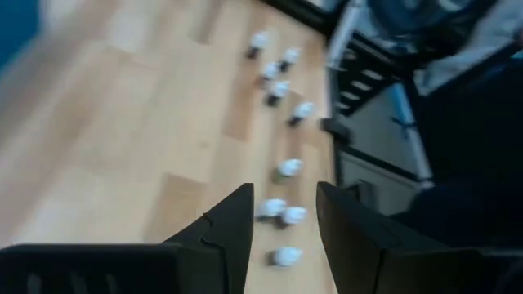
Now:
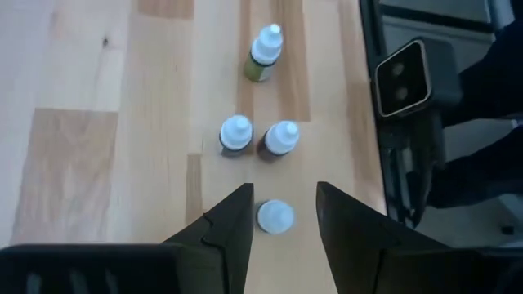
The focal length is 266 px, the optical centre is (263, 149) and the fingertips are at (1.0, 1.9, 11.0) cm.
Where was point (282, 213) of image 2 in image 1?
[292, 252]
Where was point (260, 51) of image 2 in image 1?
[287, 170]
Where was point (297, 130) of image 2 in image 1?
[303, 212]
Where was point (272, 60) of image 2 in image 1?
[293, 174]
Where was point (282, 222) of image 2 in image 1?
[290, 258]
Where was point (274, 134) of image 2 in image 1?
[291, 212]
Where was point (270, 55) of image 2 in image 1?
[292, 172]
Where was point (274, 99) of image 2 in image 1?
[285, 194]
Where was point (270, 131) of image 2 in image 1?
[288, 211]
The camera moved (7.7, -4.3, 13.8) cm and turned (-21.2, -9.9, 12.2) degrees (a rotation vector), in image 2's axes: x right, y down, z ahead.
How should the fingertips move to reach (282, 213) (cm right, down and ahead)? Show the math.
In image 1: (292, 252)
Lens distortion: small
Corrected for the turn = (292, 252) rotated by (21.2, 9.9, -12.2) degrees = (347, 138)
Shift in y = 138 - 213 = -75 px
Pixels from centre = 138 - 149 = -11 px
Depth = (focal length * move down - pixels from centre * move ahead) / shift = (266 * (-4.3) - (-11) * 13.8) / (-75) = (-1143.8 - (-151.8)) / (-75) = -992 / (-75) = 13.2 cm
Right of the camera = (x - centre x) * depth / focal length = (282 - 263) * 13.2 / 266 = 0.9 cm
Down from the camera = (y - centre y) * depth / focal length = (213 - 149) * 13.2 / 266 = 3.2 cm
From the fingertips = (right, down, depth) - fingertips = (0.9, 3.2, 13.2) - (1.0, 1.9, 11.0) = (-0.1, 1.3, 2.2) cm
Between the fingers? no
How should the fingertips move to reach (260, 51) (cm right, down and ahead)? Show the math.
In image 1: (287, 170)
Lens distortion: small
Corrected for the turn = (287, 170) rotated by (21.2, 9.9, -12.2) degrees = (330, 57)
Shift in x = 330 - 260 = 70 px
Pixels from centre = 330 - 263 = 67 px
Depth = (focal length * move right - pixels from centre * move ahead) / shift = (266 * 7.7 - 67 * 13.8) / 70 = (2048.2 - 924.6) / 70 = 1123.6 / 70 = 16.1 cm
Right of the camera = (x - centre x) * depth / focal length = (260 - 263) * 16.1 / 266 = -0.2 cm
Down from the camera = (y - centre y) * depth / focal length = (51 - 149) * 16.1 / 266 = -5.9 cm
From the fingertips = (right, down, depth) - fingertips = (-0.2, -5.9, 16.1) - (1.0, 1.9, 11.0) = (-1.2, -7.8, 5.1) cm
Between the fingers? no
